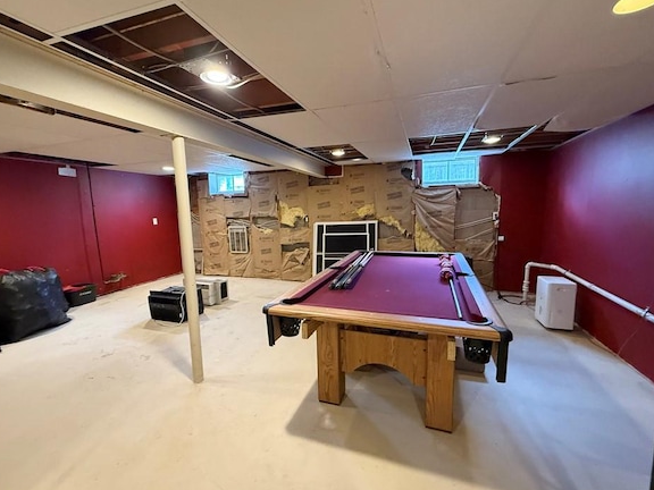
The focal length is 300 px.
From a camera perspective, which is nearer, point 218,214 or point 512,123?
point 512,123

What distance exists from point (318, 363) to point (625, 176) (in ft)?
10.4

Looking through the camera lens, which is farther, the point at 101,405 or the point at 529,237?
the point at 529,237

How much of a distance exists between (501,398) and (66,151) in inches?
206

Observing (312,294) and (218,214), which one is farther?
(218,214)

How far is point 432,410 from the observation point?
1918mm

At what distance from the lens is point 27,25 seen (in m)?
1.32

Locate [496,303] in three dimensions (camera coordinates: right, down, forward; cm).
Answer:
(243, 84, 428)

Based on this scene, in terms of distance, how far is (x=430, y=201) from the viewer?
505 cm

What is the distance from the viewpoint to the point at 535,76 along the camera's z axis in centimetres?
188

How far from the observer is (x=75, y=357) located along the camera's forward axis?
299cm

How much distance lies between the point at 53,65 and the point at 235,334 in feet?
9.11

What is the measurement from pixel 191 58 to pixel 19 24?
27.2 inches

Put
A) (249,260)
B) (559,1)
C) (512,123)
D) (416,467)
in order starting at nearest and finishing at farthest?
(559,1)
(416,467)
(512,123)
(249,260)

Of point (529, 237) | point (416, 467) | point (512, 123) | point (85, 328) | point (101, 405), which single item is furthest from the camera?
point (529, 237)

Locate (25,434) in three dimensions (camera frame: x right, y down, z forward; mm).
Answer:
(-1978, 1250, 1978)

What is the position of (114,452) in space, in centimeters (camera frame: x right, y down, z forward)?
(-129, 126, 183)

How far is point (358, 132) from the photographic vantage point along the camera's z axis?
3.12 metres

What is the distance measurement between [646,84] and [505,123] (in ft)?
3.21

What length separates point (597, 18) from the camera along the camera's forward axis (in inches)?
51.3

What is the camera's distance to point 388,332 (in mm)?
2237

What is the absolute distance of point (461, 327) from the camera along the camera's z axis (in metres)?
1.57

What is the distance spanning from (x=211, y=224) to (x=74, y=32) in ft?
17.5
